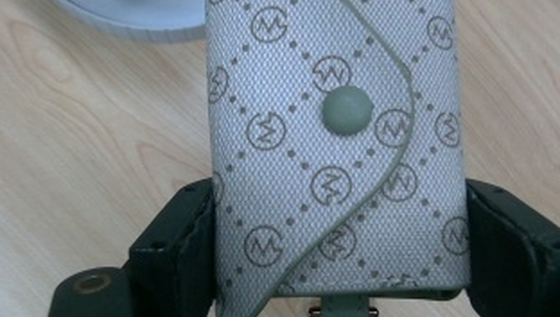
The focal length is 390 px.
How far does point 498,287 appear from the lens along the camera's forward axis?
75 mm

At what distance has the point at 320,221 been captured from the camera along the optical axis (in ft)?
0.27

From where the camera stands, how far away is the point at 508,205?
0.259ft

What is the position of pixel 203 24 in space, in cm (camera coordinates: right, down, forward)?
(-4.2, -7.4, 22.4)

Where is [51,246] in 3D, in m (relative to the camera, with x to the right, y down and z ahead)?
(-0.121, 0.047, 0.212)

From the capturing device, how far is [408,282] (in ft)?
0.27

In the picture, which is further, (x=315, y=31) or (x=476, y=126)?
(x=476, y=126)

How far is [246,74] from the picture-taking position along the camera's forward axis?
0.284 ft

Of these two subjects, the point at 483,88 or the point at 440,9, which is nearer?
the point at 440,9

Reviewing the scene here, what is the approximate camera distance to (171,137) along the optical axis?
22.6 cm

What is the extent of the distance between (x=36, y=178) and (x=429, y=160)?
0.21m

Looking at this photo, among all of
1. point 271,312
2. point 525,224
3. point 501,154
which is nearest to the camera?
point 525,224

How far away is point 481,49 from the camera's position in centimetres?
24.8

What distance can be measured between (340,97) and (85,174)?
0.18 metres

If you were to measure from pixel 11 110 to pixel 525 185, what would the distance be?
0.998ft

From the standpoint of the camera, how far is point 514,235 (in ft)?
0.23

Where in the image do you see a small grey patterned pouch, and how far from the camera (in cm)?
(334, 135), 8.3 cm

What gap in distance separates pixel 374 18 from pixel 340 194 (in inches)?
1.56
